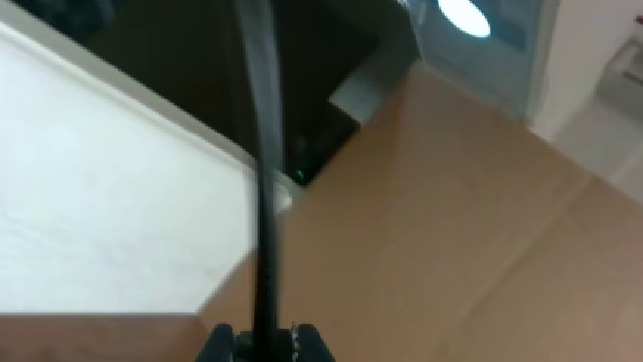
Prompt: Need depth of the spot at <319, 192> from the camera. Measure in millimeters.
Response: 1075

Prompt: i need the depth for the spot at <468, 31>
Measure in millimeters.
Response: 3168

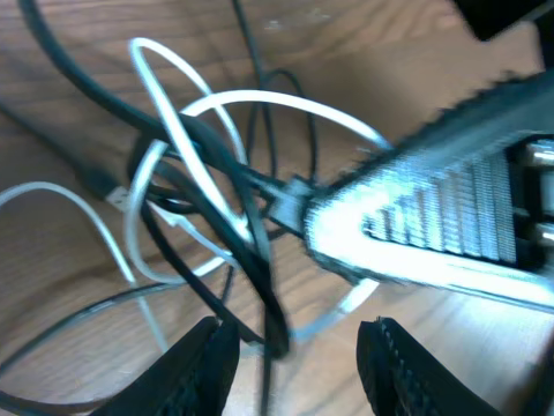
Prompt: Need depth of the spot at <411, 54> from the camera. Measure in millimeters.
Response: 431

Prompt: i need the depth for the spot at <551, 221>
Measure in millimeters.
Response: 87

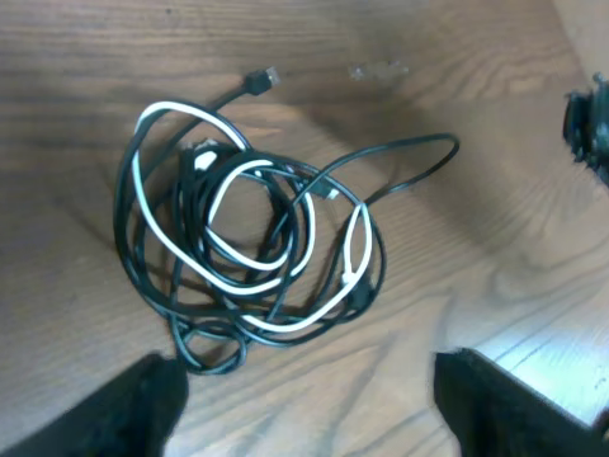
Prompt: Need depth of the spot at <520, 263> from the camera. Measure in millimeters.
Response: 443

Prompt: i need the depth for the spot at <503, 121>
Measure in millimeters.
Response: 505

